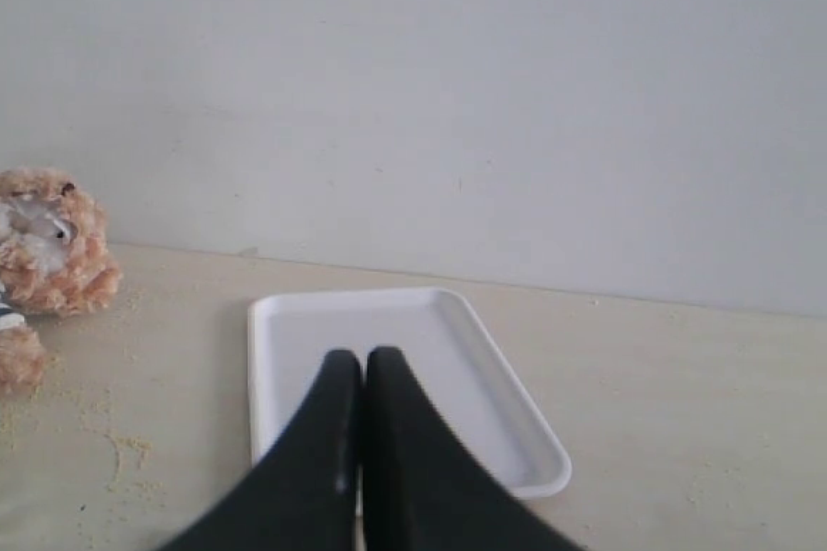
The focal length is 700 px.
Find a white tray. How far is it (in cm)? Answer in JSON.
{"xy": [464, 375], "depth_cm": 54.7}
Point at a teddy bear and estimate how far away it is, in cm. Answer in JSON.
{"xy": [19, 248], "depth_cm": 54.7}
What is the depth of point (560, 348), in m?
0.59
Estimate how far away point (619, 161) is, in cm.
63.3
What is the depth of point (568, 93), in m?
0.61
